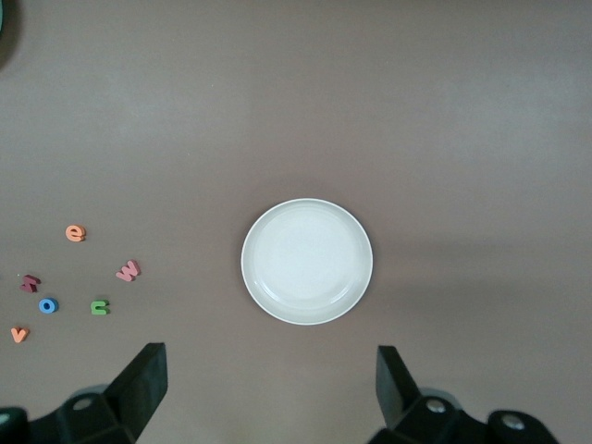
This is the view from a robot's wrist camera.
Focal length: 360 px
| range to point (398, 122) | 53cm. |
| point (37, 197) camera depth | 55cm. |
| measured depth of point (286, 359) | 59cm. |
| depth reading for point (574, 156) | 54cm. |
| point (197, 267) z distance from camera | 57cm. |
| distance camera to point (164, 261) | 57cm. |
